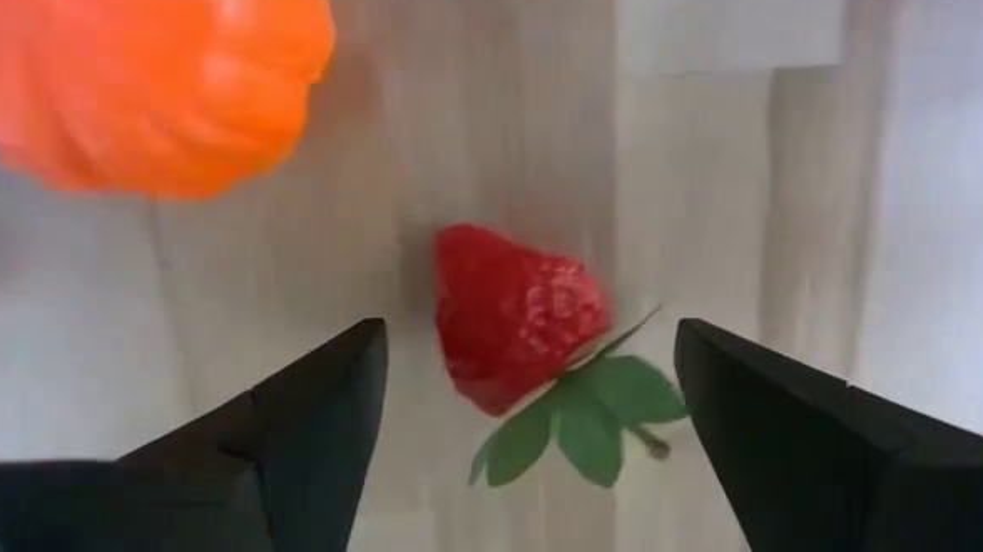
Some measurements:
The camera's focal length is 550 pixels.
Prompt: What left/right and up/down correction puts the orange fruit seen at (139,61) dead ahead of the jaws?
Response: Left by 5 centimetres, up by 5 centimetres

Prompt: Is the fingertip distance to the loose strawberry seen at (515,318) shorter than 5.9 centimetres? Reply YES or NO.
Response: YES

